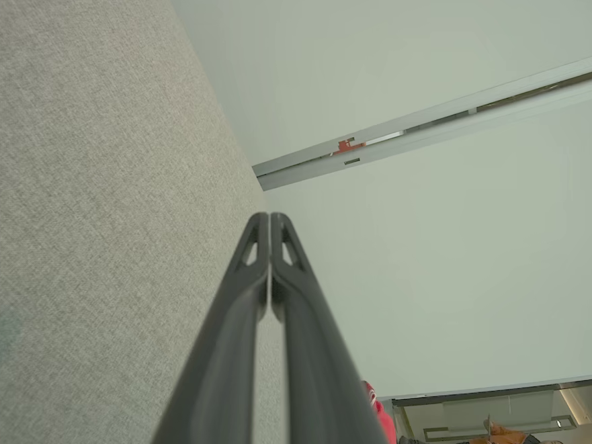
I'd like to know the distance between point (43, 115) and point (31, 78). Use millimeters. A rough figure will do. Around 22 millimeters
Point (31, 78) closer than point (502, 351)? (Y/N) Y
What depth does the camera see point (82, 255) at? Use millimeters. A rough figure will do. Around 162 millimeters
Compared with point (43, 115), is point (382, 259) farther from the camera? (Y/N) Y
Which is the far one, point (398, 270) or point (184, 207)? Point (398, 270)
